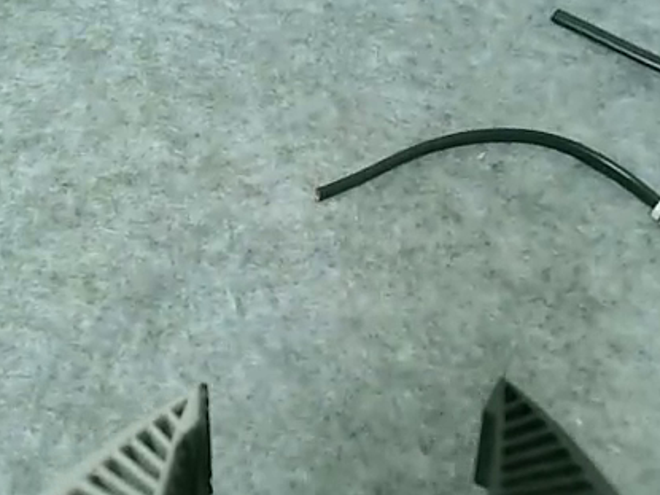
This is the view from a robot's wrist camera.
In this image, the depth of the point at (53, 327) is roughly 18.2 cm.
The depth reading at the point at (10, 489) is 16.7 cm.
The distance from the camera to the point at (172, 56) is 21.2 cm.
